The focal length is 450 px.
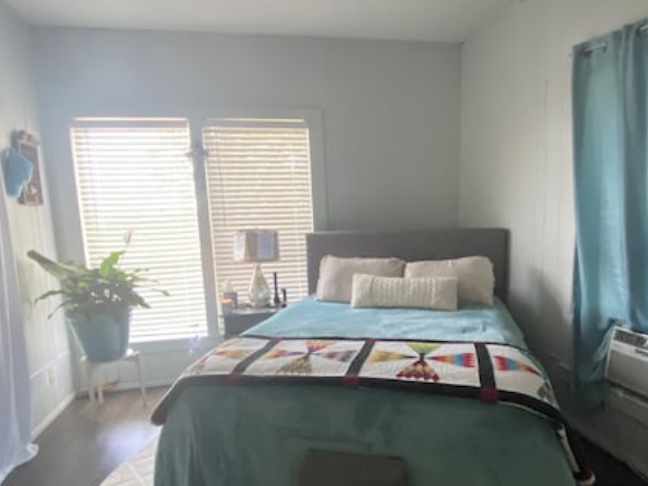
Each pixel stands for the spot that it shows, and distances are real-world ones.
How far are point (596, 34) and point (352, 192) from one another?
1946mm

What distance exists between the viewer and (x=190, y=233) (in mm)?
3646

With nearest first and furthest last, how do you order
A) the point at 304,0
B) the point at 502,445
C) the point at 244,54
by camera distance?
the point at 502,445 → the point at 304,0 → the point at 244,54

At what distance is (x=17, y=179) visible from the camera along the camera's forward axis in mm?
2874

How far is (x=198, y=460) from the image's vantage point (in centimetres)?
166

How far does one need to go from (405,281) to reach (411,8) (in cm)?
183

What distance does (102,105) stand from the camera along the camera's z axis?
3.50 m

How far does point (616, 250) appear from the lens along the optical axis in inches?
84.4

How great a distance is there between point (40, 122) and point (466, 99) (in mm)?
3181

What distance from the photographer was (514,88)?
3056mm

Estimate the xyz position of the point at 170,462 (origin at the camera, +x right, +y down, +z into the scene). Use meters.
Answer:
(-0.59, 0.85, 1.70)

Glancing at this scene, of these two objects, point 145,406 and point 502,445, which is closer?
point 502,445

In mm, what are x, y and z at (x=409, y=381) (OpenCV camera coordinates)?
(293, 474, 1476)

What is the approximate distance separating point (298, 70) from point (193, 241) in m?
1.56

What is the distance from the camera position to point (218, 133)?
3.63 m

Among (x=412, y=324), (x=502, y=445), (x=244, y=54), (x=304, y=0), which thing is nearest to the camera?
(x=502, y=445)

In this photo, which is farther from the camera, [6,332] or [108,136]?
[108,136]

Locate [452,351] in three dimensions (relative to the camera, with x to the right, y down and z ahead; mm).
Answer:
(525, 441, 1765)

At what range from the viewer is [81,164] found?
3538 mm

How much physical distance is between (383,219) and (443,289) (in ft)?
4.04

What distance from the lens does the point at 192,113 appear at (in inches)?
141

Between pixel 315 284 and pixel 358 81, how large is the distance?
166cm

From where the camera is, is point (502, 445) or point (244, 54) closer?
point (502, 445)
